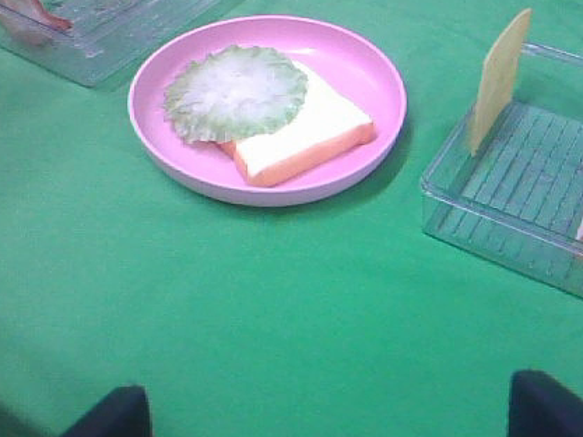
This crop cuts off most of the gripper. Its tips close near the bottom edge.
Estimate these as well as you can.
<question>Hey, is the top bread slice located at (x=330, y=124) within 80 cm of your fingertips right now?
Options: Yes | No</question>
<answer>Yes</answer>
<question>Report fingertip-to-tray located at (x=530, y=162) range.
Options: 18.1 cm | 44.1 cm | 68.8 cm | 28.2 cm</question>
<answer>44.1 cm</answer>
